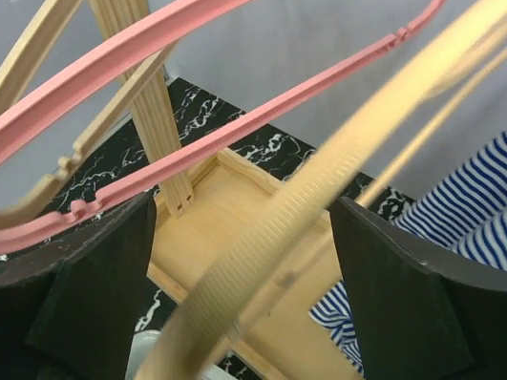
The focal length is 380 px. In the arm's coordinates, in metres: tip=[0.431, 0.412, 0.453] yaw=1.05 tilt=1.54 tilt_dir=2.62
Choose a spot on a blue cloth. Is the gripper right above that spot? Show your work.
Blue cloth: at (465, 207)
Spot straight below the gripper: (251, 367)
Gap right in the picture ≈ 0.199 m
Gap up in the picture ≈ 0.092 m
Picture right, in the arm's axes = (cos(yaw), sin(yaw)) = (cos(1.05), sin(1.05)) = (0.498, 0.867)
Picture up, in the arm's axes = (-sin(yaw), cos(yaw)) = (-0.867, 0.498)
Move = gap right × picture right + gap up × picture up = 0.199 × (0.498, 0.867) + 0.092 × (-0.867, 0.498) = (0.019, 0.218) m
New position = tip + move = (0.431, 0.412) + (0.019, 0.218) = (0.450, 0.630) m
Distance to move = √(0.019² + 0.218²) = 0.219 m
Lined up (within 0.02 m)? 0.219 ≥ 0.02, so no
